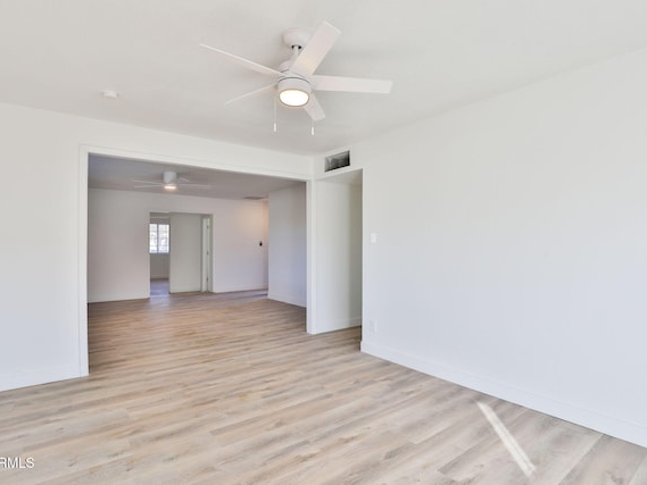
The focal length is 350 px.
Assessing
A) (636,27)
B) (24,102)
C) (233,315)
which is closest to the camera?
(636,27)

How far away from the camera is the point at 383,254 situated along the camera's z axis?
157 inches

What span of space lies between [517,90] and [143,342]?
16.1ft

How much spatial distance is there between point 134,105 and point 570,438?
4215 mm

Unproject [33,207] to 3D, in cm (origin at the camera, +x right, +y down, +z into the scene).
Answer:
(-266, -32, 313)

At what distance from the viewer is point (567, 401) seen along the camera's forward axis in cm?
256

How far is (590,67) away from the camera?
246 centimetres

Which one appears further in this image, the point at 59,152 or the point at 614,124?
the point at 59,152

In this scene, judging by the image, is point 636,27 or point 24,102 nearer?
point 636,27

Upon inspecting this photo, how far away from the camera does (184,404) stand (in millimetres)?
2744

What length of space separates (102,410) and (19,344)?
1193 mm

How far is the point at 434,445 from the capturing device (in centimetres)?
223

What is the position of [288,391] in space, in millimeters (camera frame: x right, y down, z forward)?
(-310, 1299, 3023)

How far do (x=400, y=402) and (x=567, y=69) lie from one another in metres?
2.80

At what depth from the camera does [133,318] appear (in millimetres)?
5836

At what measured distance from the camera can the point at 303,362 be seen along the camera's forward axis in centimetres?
374

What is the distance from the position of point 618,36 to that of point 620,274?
148 centimetres

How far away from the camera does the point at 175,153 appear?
3.85m

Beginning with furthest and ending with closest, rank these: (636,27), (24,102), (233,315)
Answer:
(233,315), (24,102), (636,27)

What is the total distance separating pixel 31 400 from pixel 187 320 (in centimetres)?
293

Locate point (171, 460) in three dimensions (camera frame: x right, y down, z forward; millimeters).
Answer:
(-900, 1287, 2028)

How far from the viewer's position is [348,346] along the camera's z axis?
435 cm
